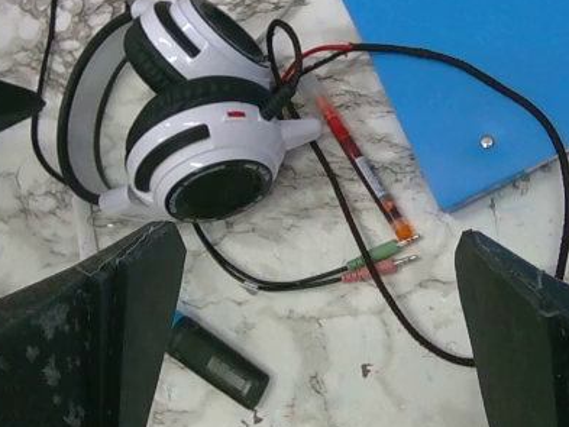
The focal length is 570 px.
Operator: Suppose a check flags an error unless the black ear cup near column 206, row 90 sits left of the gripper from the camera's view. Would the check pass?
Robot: yes
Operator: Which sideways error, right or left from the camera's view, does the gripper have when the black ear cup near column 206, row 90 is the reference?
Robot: right
